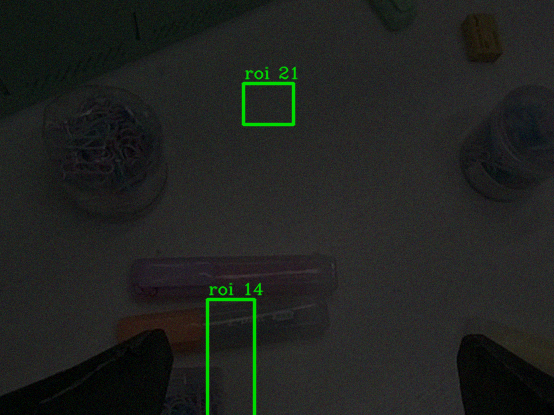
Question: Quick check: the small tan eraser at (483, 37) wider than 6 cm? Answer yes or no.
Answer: no

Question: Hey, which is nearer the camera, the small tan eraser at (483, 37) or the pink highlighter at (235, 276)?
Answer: pink highlighter

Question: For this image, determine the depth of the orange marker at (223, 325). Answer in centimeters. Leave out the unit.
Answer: 29.4

